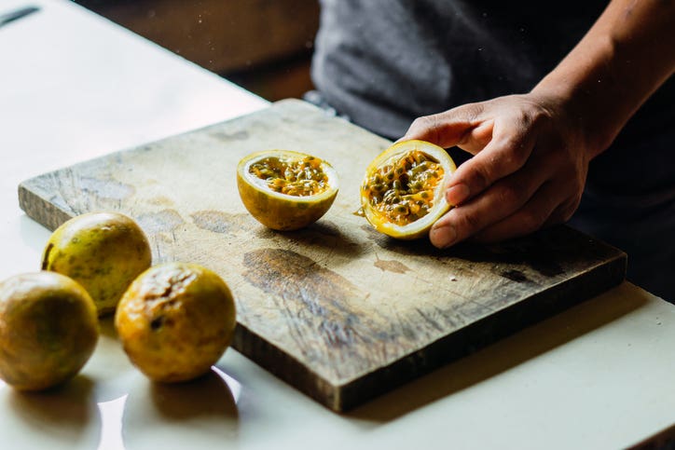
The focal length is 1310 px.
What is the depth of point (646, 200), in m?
1.125
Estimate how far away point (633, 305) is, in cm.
84.4
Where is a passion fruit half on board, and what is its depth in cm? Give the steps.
Location: (286, 188)
Opposite edges: (237, 181), (336, 195)
Apparent size = √((336 − 237)² + (195 − 181)²) = 100 px
Physical size ≈ 6.8 cm
Depth = focal length × physical size / apparent size = 1310 × 6.8 / 100 = 89.1 cm
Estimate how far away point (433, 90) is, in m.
1.120
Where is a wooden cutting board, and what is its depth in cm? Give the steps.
Location: (326, 267)
Opposite edges: (23, 184), (620, 281)
Apparent size = √((620 − 23)² + (281 − 184)²) = 605 px
Physical size ≈ 39.1 cm
Depth = focal length × physical size / apparent size = 1310 × 39.1 / 605 = 84.7 cm
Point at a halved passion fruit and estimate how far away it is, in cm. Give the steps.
Location: (406, 188)
Opposite edges: (382, 232), (432, 143)
Apparent size = √((432 − 382)² + (232 − 143)²) = 102 px
Physical size ≈ 6.9 cm
Depth = focal length × physical size / apparent size = 1310 × 6.9 / 102 = 88.6 cm
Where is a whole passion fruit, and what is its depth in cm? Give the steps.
Location: (175, 321)
Opposite edges: (136, 366), (216, 274)
Apparent size = √((216 − 136)² + (366 − 274)²) = 122 px
Physical size ≈ 6.8 cm
Depth = focal length × physical size / apparent size = 1310 × 6.8 / 122 = 73.0 cm
